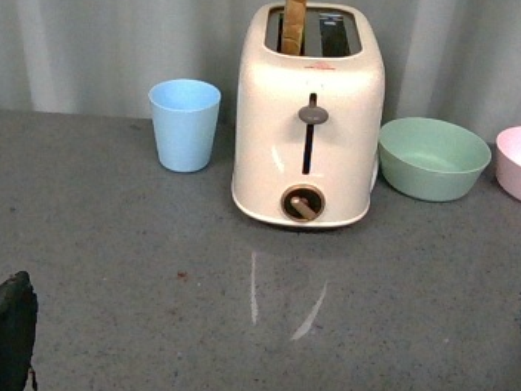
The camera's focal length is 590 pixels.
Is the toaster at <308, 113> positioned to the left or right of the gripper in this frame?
right
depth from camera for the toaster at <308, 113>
478 mm
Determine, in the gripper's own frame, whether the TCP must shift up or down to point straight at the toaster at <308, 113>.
down
